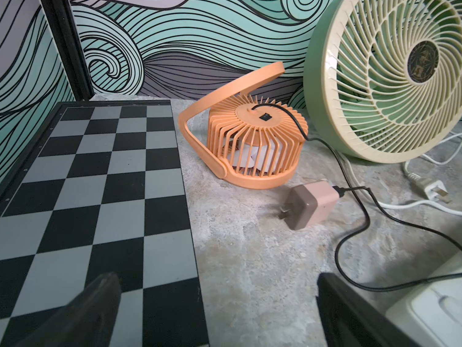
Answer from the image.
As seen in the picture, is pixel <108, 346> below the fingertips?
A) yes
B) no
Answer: A)
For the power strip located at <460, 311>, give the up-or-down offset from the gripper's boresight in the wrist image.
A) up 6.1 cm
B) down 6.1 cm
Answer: B)
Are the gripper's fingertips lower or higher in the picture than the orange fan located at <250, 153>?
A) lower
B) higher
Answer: A)
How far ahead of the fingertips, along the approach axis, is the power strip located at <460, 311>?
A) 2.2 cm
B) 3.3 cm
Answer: A)
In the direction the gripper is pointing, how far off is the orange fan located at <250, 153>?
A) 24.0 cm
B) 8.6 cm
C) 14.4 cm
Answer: C)
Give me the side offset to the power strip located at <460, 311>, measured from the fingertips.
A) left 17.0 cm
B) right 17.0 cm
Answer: B)
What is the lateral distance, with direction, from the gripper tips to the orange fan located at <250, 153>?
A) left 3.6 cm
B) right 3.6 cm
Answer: B)
